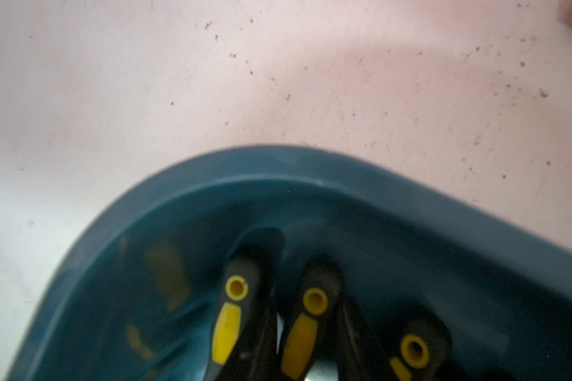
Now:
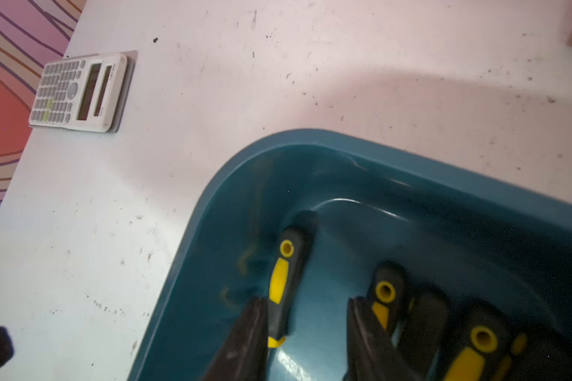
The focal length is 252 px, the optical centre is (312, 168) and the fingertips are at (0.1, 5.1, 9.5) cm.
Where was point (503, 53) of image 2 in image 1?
[494, 28]
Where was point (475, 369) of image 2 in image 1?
out of view
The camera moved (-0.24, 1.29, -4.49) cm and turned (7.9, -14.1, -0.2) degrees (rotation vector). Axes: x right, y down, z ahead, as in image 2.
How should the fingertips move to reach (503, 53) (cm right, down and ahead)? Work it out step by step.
Same point in image 1: (494, 28)
Lens distortion: small
Corrected for the turn = (494, 28) rotated by (-7.9, 14.1, 0.2) degrees = (592, 44)
Shift in x = 592 − 503 = 89 px
Pixels from centre = 592 − 312 = 280 px
Depth = (focal length × move right − pixels from centre × move ahead) / shift = (252 × (-0.24) − 280 × (-4.49)) / 89 = (-60.48 − (-1257.2)) / 89 = 1196.72 / 89 = 13.4 cm
Right of the camera ≈ 10.2 cm
Down from the camera ≈ -5.7 cm
From the fingertips = (right, down, depth) − fingertips = (10.2, -5.7, 13.4) − (0.1, 5.1, 9.5) = (10.1, -10.8, 3.9) cm
Between the fingers? no
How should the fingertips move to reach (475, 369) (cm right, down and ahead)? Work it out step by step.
Same point in image 1: out of view, so can't triangulate
Depth ≈ 10.4 cm
Right of the camera ≈ 6.8 cm
Down from the camera ≈ 7.8 cm
From the fingertips = (right, down, depth) − fingertips = (6.8, 7.8, 10.4) − (0.1, 5.1, 9.5) = (6.7, 2.7, 0.9) cm
Between the fingers? no
